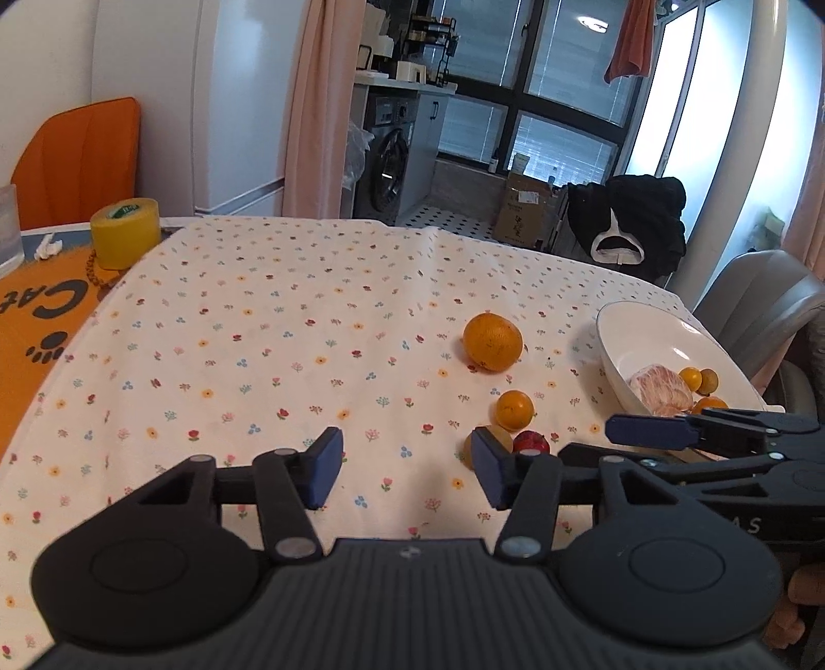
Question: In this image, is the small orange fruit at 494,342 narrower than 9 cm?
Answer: Yes.

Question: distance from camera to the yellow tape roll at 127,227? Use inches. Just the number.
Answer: 11.4

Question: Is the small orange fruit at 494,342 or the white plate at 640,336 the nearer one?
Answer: small orange fruit

